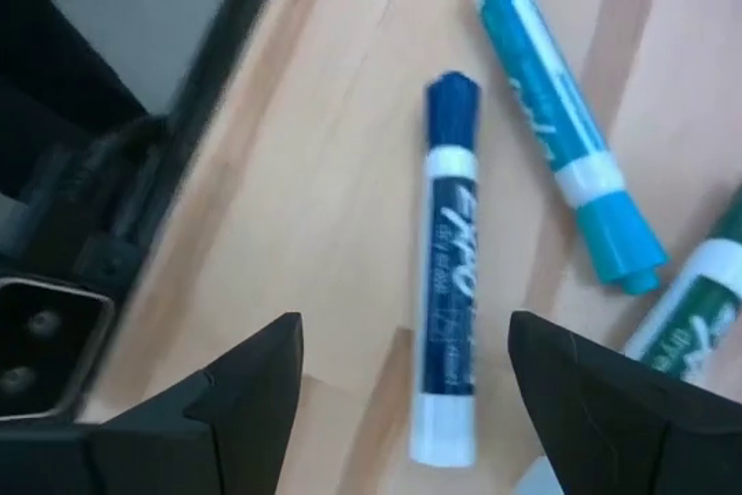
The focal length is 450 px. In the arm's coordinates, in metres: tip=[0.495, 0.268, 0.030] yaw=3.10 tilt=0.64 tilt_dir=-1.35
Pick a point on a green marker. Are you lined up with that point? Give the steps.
Green marker: pixel (717, 268)
Spot straight below the gripper: (413, 332)
Gap right in the picture ≈ 0.081 m
Gap up in the picture ≈ 0.015 m
Picture right, in the arm's axes = (cos(yaw), sin(yaw)) = (cos(3.10), sin(3.10)) = (-0.999, 0.042)
Picture up, in the arm's axes = (-sin(yaw), cos(yaw)) = (-0.042, -0.999)
Move = gap right * picture right + gap up * picture up = 0.081 * (-0.999, 0.042) + 0.015 * (-0.042, -0.999) = (-0.082, -0.012) m
New position = tip + move = (0.495, 0.268) + (-0.082, -0.012) = (0.413, 0.256) m
Distance to move = sqrt((-0.082)^2 + (-0.012)^2) = 0.083 m
Lined up (within 0.02 m)? 0.083 >= 0.02, so no
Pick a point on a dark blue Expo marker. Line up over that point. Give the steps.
Dark blue Expo marker: pixel (451, 261)
Spot straight below the gripper: (413, 332)
Gap right in the picture ≈ 0.012 m
Gap up in the picture ≈ 0.020 m
Picture right, in the arm's axes = (cos(yaw), sin(yaw)) = (cos(3.10), sin(3.10)) = (-0.999, 0.042)
Picture up, in the arm's axes = (-sin(yaw), cos(yaw)) = (-0.042, -0.999)
Move = gap right * picture right + gap up * picture up = 0.012 * (-0.999, 0.042) + 0.020 * (-0.042, -0.999) = (-0.013, -0.019) m
New position = tip + move = (0.495, 0.268) + (-0.013, -0.019) = (0.482, 0.249) m
Distance to move = sqrt((-0.013)^2 + (-0.019)^2) = 0.023 m
Already lined up (within 0.02 m)? 0.023 >= 0.02, so no
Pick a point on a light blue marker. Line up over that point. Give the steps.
Light blue marker: pixel (568, 131)
Spot straight below the gripper: (413, 332)
Gap right in the picture ≈ 0.049 m
Gap up in the picture ≈ 0.058 m
Picture right, in the arm's axes = (cos(yaw), sin(yaw)) = (cos(3.10), sin(3.10)) = (-0.999, 0.042)
Picture up, in the arm's axes = (-sin(yaw), cos(yaw)) = (-0.042, -0.999)
Move = gap right * picture right + gap up * picture up = 0.049 * (-0.999, 0.042) + 0.058 * (-0.042, -0.999) = (-0.051, -0.056) m
New position = tip + move = (0.495, 0.268) + (-0.051, -0.056) = (0.444, 0.212) m
Distance to move = sqrt((-0.051)^2 + (-0.056)^2) = 0.076 m
Already lined up (within 0.02 m)? 0.076 >= 0.02, so no
